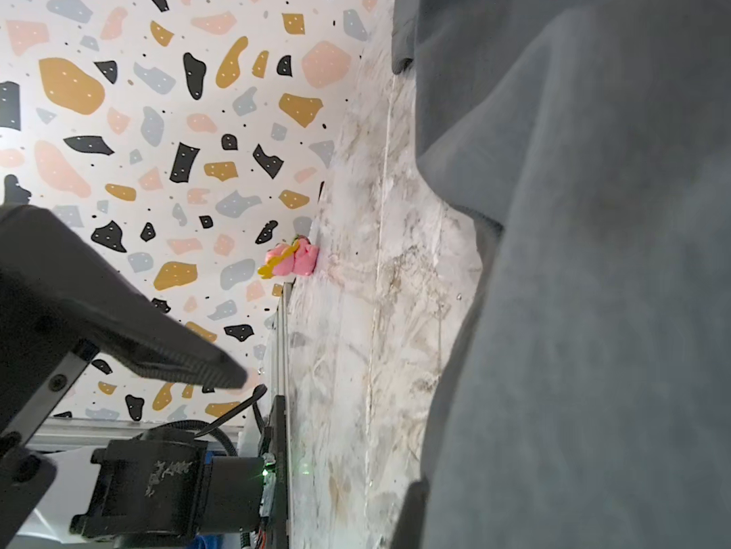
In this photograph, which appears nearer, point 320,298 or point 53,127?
point 320,298

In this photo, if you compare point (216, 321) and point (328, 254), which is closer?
point (328, 254)

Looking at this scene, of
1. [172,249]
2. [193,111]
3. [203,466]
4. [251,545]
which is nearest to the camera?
[203,466]

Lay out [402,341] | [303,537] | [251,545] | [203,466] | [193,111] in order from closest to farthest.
1. [402,341]
2. [303,537]
3. [203,466]
4. [251,545]
5. [193,111]

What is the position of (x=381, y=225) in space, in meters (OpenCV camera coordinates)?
(0.015, -0.036, 0.344)

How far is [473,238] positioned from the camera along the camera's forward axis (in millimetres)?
210

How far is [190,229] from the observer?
2.262ft

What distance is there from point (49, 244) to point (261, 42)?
1.675 ft

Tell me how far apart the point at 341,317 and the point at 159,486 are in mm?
202

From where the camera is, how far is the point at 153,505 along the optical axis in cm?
42.6

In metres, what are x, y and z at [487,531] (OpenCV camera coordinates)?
(0.021, 0.039, 0.075)

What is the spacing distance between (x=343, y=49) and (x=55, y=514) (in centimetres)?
52.6

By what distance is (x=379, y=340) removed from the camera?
308 millimetres

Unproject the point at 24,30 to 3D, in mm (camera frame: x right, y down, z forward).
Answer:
(-368, -256, 561)

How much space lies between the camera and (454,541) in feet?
0.242

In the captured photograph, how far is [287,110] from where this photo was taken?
625 millimetres

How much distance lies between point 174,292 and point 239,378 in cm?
63.7

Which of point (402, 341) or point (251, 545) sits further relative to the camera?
point (251, 545)

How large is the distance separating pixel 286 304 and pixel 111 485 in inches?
12.19

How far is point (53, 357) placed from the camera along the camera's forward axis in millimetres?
185

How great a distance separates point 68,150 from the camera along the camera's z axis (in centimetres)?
62.4

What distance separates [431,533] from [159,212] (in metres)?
0.671

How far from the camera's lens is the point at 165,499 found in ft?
1.417
